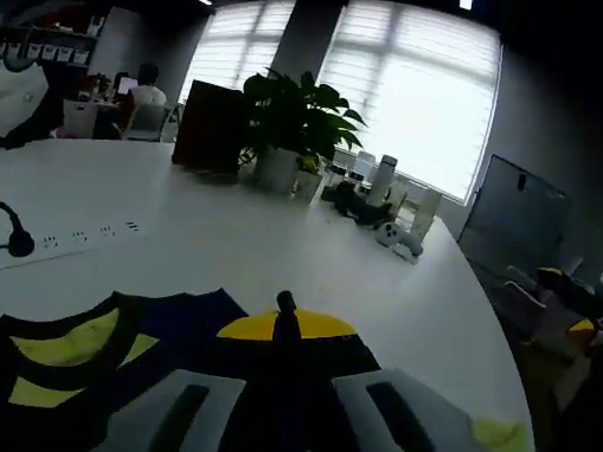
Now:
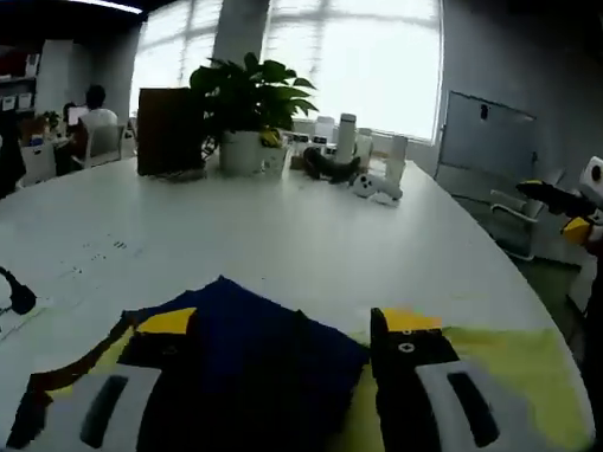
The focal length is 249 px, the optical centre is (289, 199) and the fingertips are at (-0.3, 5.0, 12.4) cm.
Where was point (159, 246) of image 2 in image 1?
[169, 239]
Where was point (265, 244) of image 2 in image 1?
[277, 270]
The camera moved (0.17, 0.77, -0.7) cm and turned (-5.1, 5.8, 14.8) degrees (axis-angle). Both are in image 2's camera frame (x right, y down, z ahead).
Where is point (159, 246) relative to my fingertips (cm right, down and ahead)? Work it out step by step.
Same point in image 1: (169, 239)
Lens distortion: too large to triangulate
Depth: about 30.0 cm
Right of the camera: about -17.6 cm
Down from the camera: about 6.3 cm
Offset = (right, down, depth) - fingertips = (-17.6, 6.3, 30.0) - (-0.3, 5.0, 12.4) = (-17.3, 1.3, 17.6) cm
Is that point where the fingertips would close? no
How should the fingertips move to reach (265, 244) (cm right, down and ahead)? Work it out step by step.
Same point in image 1: (277, 270)
Lens distortion: small
Corrected for the turn = (277, 270) rotated by (5.1, -5.8, -14.8) degrees = (268, 251)
Shift in y = 251 - 244 = 7 px, too small to triangulate
Depth: about 34.2 cm
Right of the camera = (x - centre x) * depth / focal length = (265 - 289) * 34.2 / 249 = -3.3 cm
Down from the camera = (y - centre y) * depth / focal length = (244 - 199) * 34.2 / 249 = 6.2 cm
Offset = (right, down, depth) - fingertips = (-3.3, 6.2, 34.2) - (-0.3, 5.0, 12.4) = (-3.0, 1.2, 21.8) cm
Is that point where the fingertips would close? no
